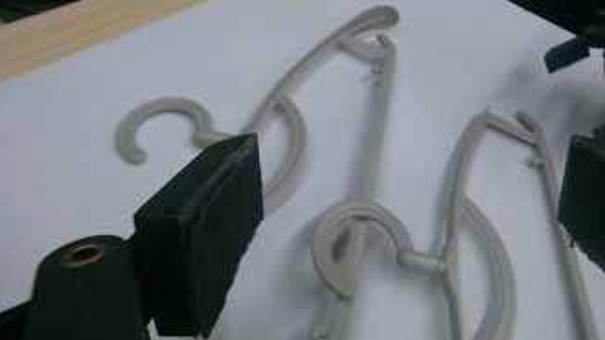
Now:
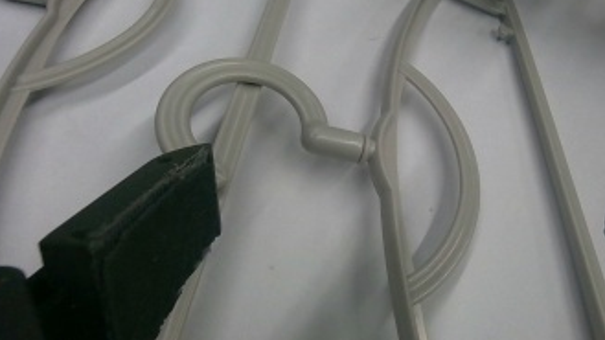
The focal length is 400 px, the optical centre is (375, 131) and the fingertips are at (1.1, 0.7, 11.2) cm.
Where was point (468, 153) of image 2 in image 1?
[506, 264]
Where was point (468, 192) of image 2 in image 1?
[508, 297]
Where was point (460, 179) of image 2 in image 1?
[502, 285]
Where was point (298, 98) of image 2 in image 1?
[393, 228]
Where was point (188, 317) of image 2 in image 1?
out of view
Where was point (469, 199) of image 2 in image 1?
[509, 303]
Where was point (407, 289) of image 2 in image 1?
out of view
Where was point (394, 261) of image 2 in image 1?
out of view
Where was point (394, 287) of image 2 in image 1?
out of view
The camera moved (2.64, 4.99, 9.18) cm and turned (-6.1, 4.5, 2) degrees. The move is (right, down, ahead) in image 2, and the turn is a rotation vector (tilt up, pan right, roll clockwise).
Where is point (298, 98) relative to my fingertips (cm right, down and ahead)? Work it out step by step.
In image 1: (393, 228)
Lens distortion: small
Corrected for the turn = (393, 228) rotated by (6.1, -4.5, -2) degrees = (364, 184)
Disparity in y = 184 − 98 = 86 px
Pixels from centre = 184 − 131 = 53 px
Depth = (focal length × move down − pixels from centre × move ahead) ÷ disparity = (400 × 4.99 − 53 × 9.18) ÷ 86 = (1996 − 486.54) ÷ 86 = 1509.46 ÷ 86 = 17.6 cm
Right of the camera = (x − centre x) × depth ÷ focal length = (298 − 375) × 17.6 ÷ 400 = -3.4 cm
Down from the camera = (y − centre y) × depth ÷ focal length = (98 − 131) × 17.6 ÷ 400 = -1.5 cm
From the fingertips = (right, down, depth) − fingertips = (-3.4, -1.5, 17.6) − (1.1, 0.7, 11.2) = (-4.5, -2.2, 6.4) cm
Between the fingers? no
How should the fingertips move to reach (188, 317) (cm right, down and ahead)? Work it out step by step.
In image 1: out of view, so can't triangulate
Depth by eye ≈ 13.4 cm
Right of the camera = (x − centre x) × depth ÷ focal length = (188 − 375) × 13.4 ÷ 400 = -6.3 cm
Down from the camera = (y − centre y) × depth ÷ focal length = (317 − 131) × 13.4 ÷ 400 = 6.2 cm
From the fingertips = (right, down, depth) − fingertips = (-6.3, 6.2, 13.4) − (1.1, 0.7, 11.2) = (-7.4, 5.5, 2.2) cm
Between the fingers? no
